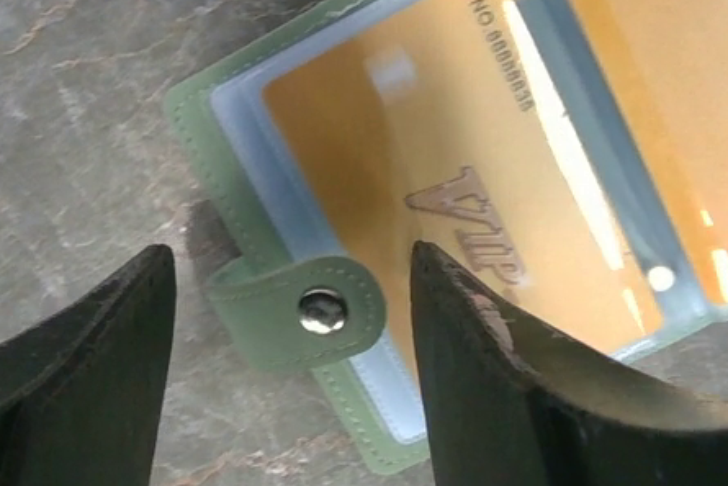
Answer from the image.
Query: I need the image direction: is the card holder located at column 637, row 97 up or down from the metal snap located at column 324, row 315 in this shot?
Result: Up.
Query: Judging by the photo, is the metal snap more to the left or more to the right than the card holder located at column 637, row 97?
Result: Left.
